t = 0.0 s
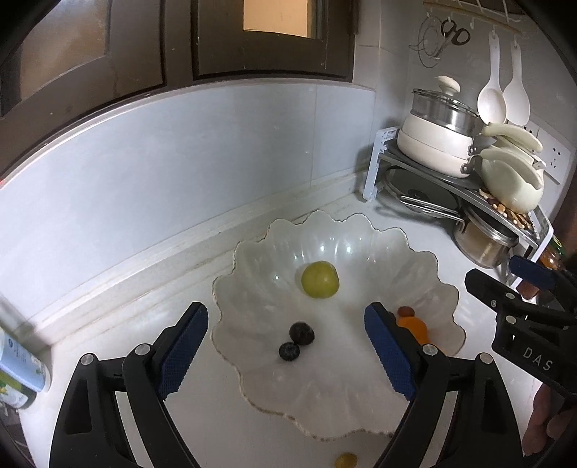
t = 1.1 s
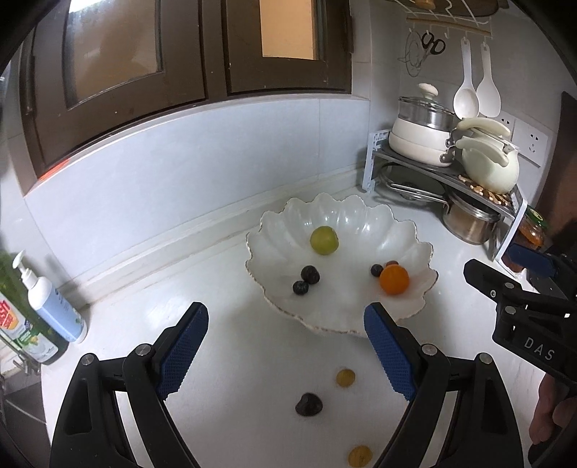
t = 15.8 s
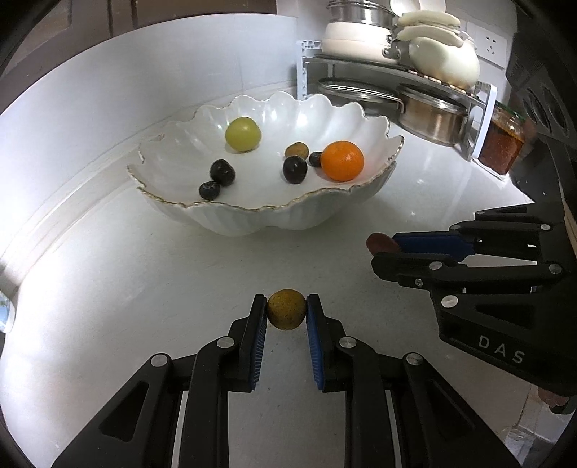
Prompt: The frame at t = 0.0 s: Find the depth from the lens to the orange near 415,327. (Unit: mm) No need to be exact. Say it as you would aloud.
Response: two hundred four millimetres

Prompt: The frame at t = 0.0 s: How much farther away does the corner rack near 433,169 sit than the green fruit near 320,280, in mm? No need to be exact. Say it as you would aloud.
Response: sixty-six millimetres

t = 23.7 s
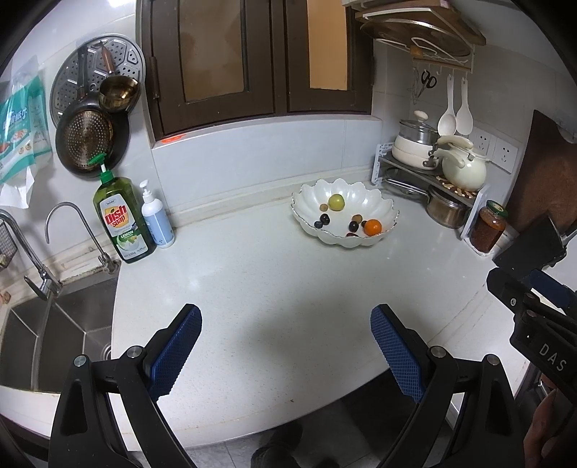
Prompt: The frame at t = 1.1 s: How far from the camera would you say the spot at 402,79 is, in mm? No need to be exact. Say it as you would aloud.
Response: four hundred sixty-six millimetres

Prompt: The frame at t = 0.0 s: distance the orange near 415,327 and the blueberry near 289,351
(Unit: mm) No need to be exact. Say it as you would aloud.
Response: one hundred forty-two millimetres

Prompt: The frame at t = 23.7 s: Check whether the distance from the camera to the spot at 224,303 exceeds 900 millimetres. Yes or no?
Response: no

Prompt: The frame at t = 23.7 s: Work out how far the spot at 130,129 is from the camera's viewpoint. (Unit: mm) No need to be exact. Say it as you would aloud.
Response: three hundred ninety-four millimetres

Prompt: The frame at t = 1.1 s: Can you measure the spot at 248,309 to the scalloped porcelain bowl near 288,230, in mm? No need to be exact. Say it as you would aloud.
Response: one hundred fifty-three millimetres

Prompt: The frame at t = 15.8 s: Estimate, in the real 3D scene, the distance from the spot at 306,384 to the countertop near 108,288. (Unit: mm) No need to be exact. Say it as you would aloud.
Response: one hundred ninety-two millimetres

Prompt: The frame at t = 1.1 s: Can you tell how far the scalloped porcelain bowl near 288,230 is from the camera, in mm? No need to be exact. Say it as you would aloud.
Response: three hundred eighty-five millimetres

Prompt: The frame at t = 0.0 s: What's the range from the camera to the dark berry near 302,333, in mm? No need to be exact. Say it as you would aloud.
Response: two hundred twenty millimetres

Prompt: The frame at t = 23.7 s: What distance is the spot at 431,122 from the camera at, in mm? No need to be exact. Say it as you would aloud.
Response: five hundred forty-nine millimetres

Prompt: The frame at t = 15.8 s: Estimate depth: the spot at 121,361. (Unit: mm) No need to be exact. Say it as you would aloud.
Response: one hundred seventeen millimetres

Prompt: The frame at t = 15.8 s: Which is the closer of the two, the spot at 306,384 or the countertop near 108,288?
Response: the spot at 306,384

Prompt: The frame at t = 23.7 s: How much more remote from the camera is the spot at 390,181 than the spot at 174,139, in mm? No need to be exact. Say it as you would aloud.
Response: one hundred sixty-seven millimetres

